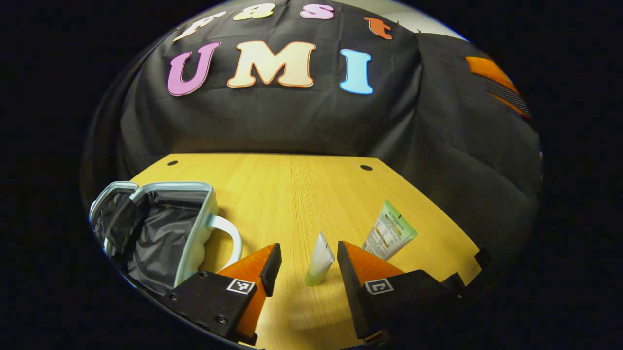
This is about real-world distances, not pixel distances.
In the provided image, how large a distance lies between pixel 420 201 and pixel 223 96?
853mm

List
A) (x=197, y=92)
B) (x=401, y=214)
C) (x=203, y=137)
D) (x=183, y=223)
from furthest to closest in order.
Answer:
(x=203, y=137), (x=197, y=92), (x=401, y=214), (x=183, y=223)

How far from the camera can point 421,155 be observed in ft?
2.22

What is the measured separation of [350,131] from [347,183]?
0.32 meters

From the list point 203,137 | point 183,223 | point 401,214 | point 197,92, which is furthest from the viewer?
point 203,137

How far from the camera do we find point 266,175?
1.574 feet

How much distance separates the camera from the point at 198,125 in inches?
20.69

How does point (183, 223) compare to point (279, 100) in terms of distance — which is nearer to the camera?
point (183, 223)

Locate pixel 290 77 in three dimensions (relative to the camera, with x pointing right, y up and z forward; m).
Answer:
(-0.082, 0.454, 0.491)

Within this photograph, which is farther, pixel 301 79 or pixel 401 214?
pixel 301 79

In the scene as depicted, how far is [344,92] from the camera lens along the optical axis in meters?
0.56

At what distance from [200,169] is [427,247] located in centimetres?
73.2

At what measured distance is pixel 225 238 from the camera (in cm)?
22.8

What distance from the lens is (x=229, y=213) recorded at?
30.3 centimetres

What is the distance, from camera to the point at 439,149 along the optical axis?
564 millimetres

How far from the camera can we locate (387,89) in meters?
0.56

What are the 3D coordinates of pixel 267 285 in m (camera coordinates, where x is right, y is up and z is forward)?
(-0.030, -0.084, 0.080)

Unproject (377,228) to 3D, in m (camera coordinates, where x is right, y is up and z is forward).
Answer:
(0.071, -0.061, 0.146)

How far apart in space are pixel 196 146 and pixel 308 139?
0.54m

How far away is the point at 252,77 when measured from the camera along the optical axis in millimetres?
460

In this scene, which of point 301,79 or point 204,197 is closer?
point 204,197

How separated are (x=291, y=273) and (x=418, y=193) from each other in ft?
1.65

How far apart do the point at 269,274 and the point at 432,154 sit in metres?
0.85
